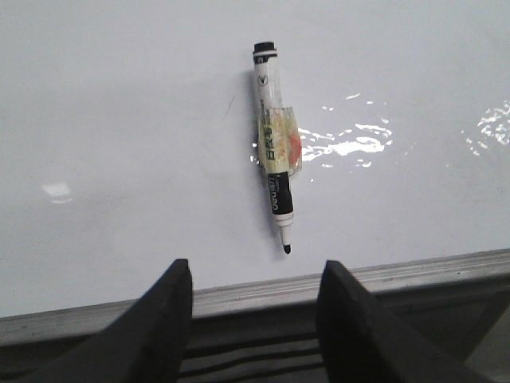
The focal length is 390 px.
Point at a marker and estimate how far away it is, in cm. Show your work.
Location: (264, 52)
Endpoints: (263, 42), (286, 253)
Size in pixels = sqrt((286 - 263)^2 + (253 - 42)^2) = 212 px
Real size ≈ 13.6 cm
Distance from the camera = focal length * real size / size in pixels = 390 * 13.6 / 212 = 25.0 cm
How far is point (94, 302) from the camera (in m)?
0.277
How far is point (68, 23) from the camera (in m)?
0.255
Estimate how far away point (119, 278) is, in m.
0.277
